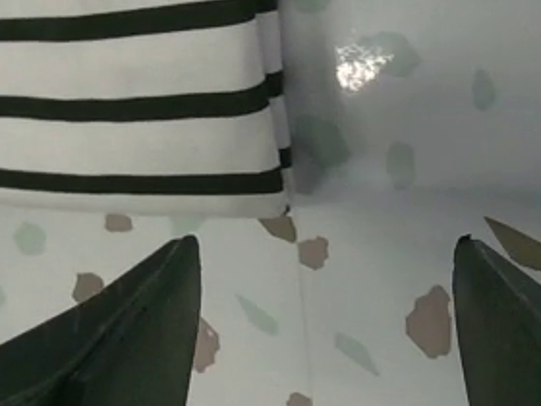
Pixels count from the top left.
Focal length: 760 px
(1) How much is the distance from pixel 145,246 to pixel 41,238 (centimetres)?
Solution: Just about 4.0 centimetres.
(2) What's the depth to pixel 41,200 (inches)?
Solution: It's 8.1 inches away.
